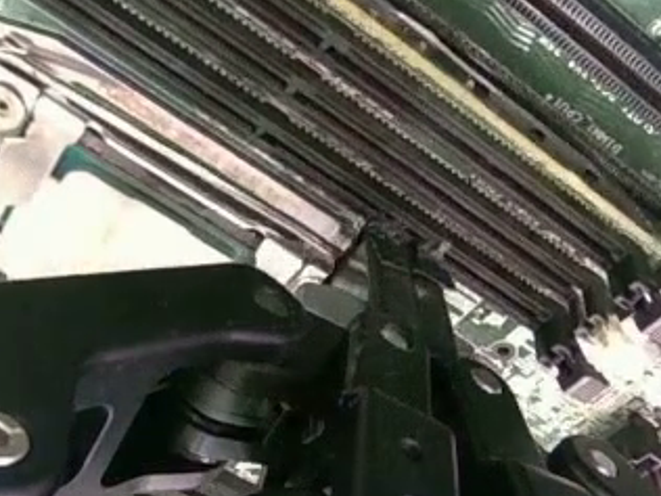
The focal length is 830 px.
Q: Find the depth of the spot at pixel column 471, row 430.
A) 0.061 meters
B) 0.191 meters
C) 0.108 meters
D) 0.340 meters
A: C
Q: Which object lies further away from the lens, the spot at pixel column 245, row 254 or the spot at pixel column 400, row 407?
A) the spot at pixel column 245, row 254
B) the spot at pixel column 400, row 407
A: A
Q: Give the depth of the spot at pixel column 544, row 377 relative to the camera.
A) 0.186 meters
B) 0.313 meters
C) 0.111 meters
D) 0.524 meters
A: A
Q: For the spot at pixel column 151, row 17 and the spot at pixel column 408, row 453, whose distance to the camera is larger?
A) the spot at pixel column 408, row 453
B) the spot at pixel column 151, row 17
A: B
